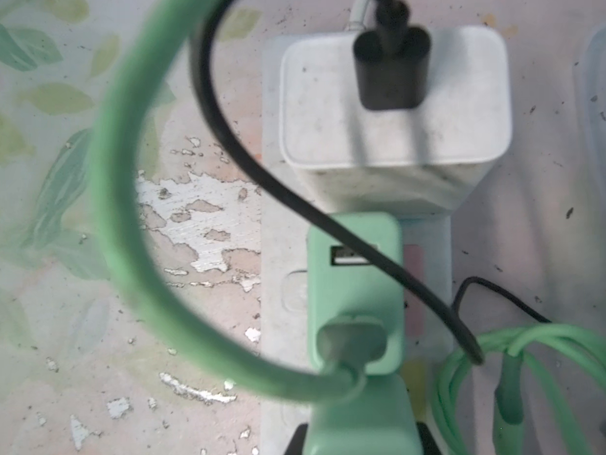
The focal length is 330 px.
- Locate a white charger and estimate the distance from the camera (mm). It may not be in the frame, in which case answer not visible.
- x=457, y=107, 72 millimeters
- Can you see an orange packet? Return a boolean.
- false
